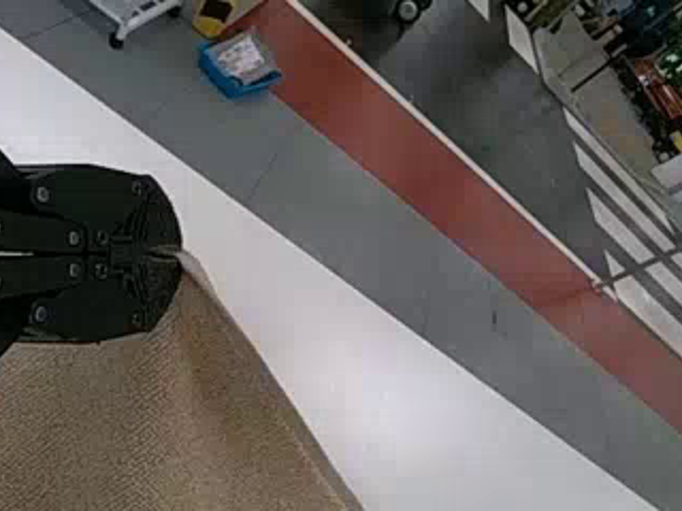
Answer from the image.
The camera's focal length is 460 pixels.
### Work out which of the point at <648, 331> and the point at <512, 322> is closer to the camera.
The point at <512, 322>.

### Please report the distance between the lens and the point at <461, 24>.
It's about 16 feet away.

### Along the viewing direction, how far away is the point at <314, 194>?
I'd say 6 feet.

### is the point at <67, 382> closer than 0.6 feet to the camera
No

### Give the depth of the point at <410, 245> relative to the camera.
Close to 7 feet.

